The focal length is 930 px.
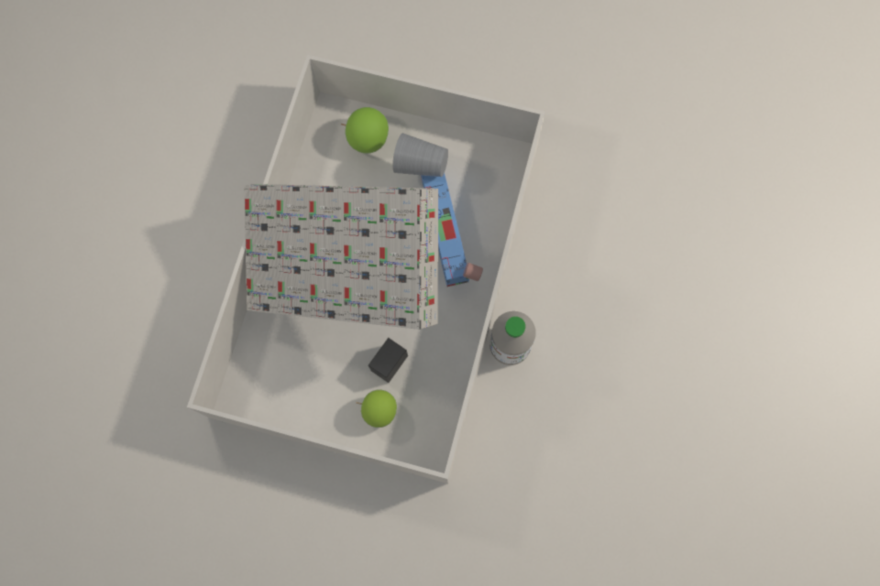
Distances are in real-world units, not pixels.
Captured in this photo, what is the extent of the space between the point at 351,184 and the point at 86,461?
62.3cm

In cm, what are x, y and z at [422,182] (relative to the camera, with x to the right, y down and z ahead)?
(-3.1, -18.9, 158.7)

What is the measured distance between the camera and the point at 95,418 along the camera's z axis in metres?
1.50

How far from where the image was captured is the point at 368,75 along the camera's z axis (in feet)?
4.99

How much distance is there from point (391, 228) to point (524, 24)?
0.58 meters

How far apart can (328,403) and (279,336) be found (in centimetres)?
13.9

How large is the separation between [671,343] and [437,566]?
51.5 cm

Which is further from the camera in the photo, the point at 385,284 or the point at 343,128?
the point at 343,128

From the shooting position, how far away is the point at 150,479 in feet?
4.82

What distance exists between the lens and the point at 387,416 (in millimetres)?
1436

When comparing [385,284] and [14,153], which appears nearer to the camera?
[385,284]

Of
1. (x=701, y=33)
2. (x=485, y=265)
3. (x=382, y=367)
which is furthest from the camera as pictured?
(x=701, y=33)

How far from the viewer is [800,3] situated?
166.7 cm

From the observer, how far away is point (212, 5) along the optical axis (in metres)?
1.69

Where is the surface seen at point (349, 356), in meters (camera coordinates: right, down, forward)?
(-0.147, 0.104, 1.512)

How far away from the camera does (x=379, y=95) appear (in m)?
1.58

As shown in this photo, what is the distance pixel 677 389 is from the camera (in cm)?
149.3
